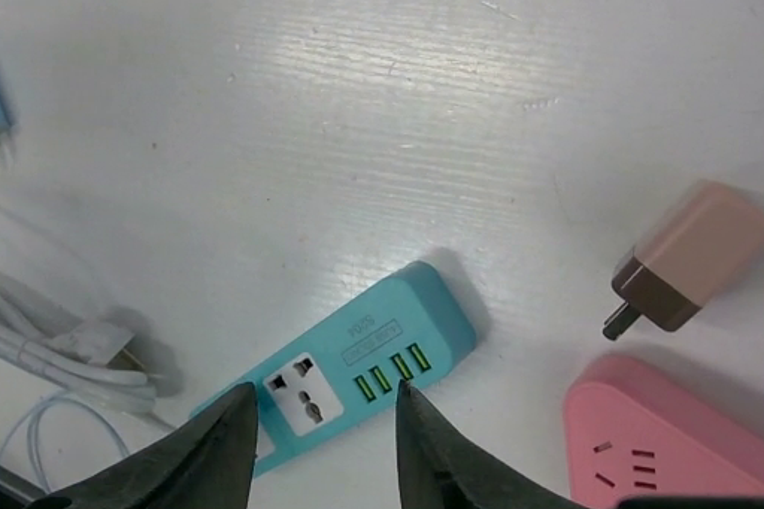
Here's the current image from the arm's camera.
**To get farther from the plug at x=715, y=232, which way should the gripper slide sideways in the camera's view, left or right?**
Left

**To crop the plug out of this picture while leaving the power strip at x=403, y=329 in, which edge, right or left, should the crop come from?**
Right

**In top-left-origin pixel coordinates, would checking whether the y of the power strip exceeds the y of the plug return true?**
Yes

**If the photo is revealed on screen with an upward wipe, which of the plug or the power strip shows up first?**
The power strip

